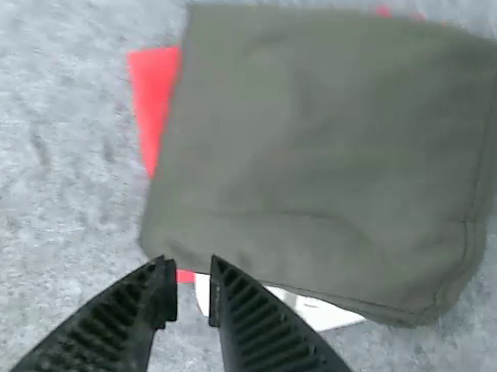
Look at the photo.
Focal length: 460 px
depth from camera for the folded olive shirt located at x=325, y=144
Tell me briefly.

The distance from the camera to the folded olive shirt located at x=325, y=144 is 26.6 centimetres.

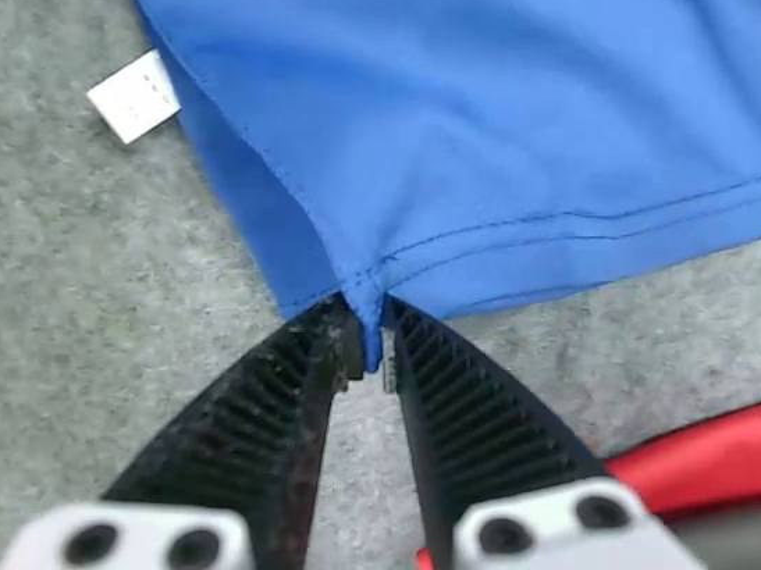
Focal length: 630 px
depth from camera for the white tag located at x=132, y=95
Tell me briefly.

The distance from the camera to the white tag located at x=132, y=95 is 14.2 centimetres.

